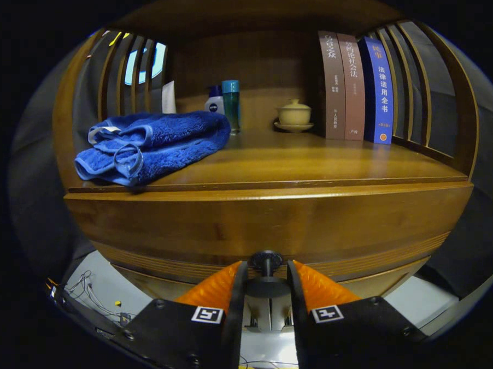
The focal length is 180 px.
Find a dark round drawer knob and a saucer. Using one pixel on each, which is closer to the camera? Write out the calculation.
Dark round drawer knob: pixel (265, 260), depth ≈ 12.5 cm
Saucer: pixel (294, 128), depth ≈ 34.0 cm
Compare the depths: 12.5 < 34.0
Answer: dark round drawer knob
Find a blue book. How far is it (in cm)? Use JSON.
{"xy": [380, 90], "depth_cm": 21.8}
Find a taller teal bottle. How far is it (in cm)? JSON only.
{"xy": [231, 104], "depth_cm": 33.2}
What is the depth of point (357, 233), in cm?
12.3
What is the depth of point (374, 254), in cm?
13.5
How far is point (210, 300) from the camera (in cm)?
7.6
